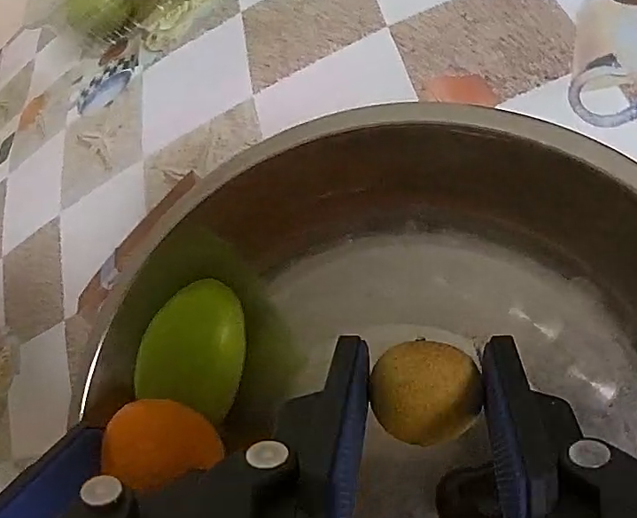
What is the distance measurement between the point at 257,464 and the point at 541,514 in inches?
1.70

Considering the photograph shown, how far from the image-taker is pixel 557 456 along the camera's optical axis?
7.7 centimetres

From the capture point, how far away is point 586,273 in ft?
0.454

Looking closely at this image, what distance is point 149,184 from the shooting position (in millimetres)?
246

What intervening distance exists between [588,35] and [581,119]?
1.43 inches

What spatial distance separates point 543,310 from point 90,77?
0.968 feet

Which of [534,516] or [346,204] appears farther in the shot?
[346,204]

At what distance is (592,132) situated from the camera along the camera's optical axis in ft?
0.506

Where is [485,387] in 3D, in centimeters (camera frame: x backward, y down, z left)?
(-11.2, 2.8, -3.6)

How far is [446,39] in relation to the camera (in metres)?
0.193

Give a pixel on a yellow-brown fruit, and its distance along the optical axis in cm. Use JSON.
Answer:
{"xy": [423, 392], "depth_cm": 11.2}

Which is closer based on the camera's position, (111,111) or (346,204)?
(346,204)

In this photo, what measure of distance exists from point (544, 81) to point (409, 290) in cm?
8.6

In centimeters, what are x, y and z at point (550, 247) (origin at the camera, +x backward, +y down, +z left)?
(-14.5, -0.3, -6.6)

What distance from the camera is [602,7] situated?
164 mm

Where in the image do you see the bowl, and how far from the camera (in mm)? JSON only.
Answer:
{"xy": [629, 284], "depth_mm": 128}

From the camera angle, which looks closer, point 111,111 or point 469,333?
point 469,333

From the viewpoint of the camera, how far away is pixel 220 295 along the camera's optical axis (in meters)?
0.181

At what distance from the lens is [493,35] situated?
18.4cm
